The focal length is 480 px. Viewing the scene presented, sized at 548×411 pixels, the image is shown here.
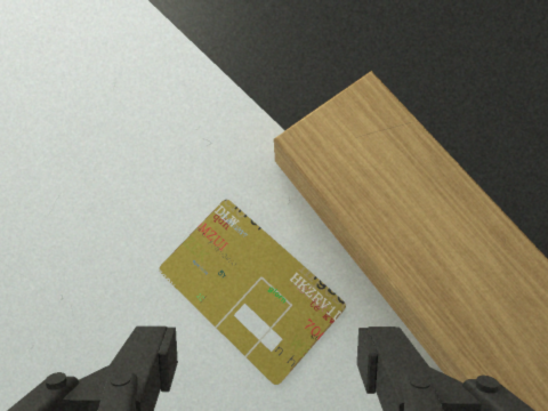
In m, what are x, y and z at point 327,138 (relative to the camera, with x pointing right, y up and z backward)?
(0.026, 0.033, -0.238)

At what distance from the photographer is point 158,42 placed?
29.4 centimetres

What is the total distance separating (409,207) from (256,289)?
0.283ft

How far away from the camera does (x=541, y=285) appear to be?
0.216 metres

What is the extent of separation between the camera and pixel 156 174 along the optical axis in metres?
0.270

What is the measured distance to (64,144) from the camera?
27.6cm

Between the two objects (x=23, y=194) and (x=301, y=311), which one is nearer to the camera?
(x=301, y=311)

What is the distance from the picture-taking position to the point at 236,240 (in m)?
0.257

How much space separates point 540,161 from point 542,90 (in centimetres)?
4.3

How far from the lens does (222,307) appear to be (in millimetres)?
247

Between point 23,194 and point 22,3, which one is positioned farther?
point 22,3

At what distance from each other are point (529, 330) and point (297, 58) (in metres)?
0.186

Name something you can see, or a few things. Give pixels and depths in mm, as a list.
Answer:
- card [252,290]: 249 mm
- block [444,251]: 221 mm

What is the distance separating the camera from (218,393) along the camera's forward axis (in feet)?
0.775

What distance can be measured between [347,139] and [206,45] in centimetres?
11.6

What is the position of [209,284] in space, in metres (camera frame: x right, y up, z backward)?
(-0.034, -0.042, -0.250)

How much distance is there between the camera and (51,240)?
10.24 inches
